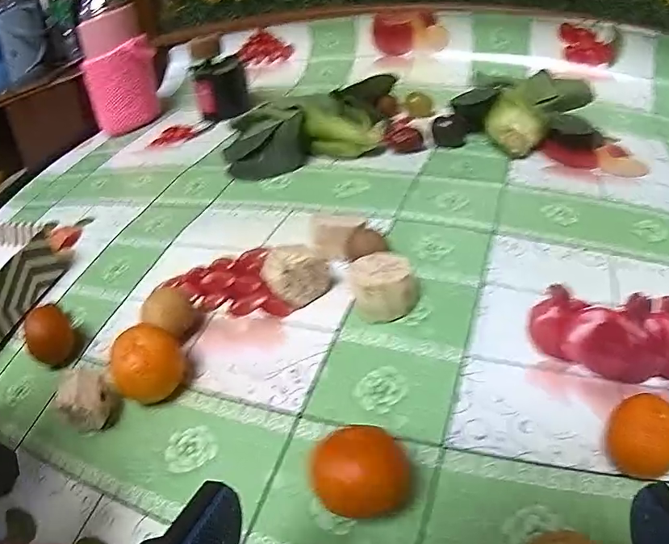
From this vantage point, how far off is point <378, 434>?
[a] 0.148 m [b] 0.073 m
[a]
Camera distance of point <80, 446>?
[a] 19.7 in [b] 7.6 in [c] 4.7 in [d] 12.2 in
[b]
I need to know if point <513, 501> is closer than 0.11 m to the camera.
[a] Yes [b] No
[b]
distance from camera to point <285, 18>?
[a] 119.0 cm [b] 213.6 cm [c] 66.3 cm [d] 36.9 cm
[a]
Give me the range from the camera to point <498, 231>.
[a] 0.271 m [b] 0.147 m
[a]
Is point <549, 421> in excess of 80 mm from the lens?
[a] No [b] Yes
[b]
